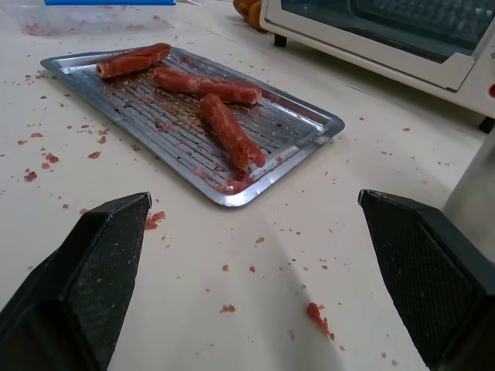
Input: If this image were displayed mirrored, would the reddish-brown sausage show up on the right or left half?
Output: right
Input: Pulling the reddish-brown sausage to centre it in the picture: is the trailing edge its right or left side?
Output: left
